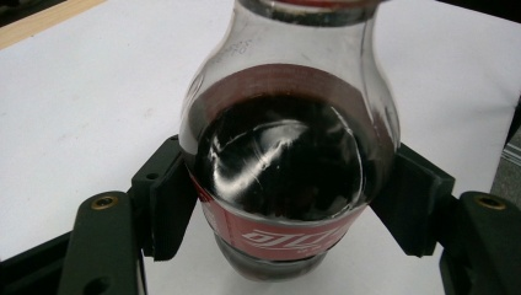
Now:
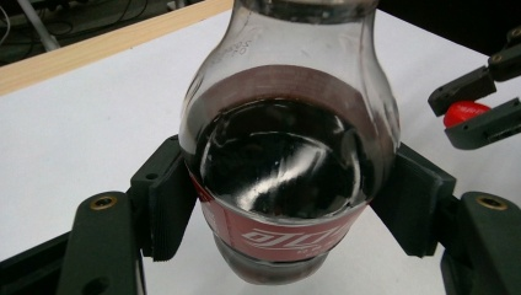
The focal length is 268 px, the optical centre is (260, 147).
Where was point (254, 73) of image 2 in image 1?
moved
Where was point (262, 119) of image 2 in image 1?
moved
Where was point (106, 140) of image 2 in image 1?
[0, 139]
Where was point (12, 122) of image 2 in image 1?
out of view
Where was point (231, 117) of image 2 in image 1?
moved
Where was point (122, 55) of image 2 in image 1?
[20, 45]
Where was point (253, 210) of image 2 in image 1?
moved
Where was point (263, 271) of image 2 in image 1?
on the gripper
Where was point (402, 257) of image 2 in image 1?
hidden
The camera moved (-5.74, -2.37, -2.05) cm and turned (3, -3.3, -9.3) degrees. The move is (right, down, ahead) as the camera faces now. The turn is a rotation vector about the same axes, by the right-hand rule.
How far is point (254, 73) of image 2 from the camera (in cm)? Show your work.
In image 1: it moved, so can't triangulate
Estimated depth: about 7.0 cm
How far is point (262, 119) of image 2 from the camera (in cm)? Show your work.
In image 1: it moved, so can't triangulate
Estimated depth: about 7.2 cm
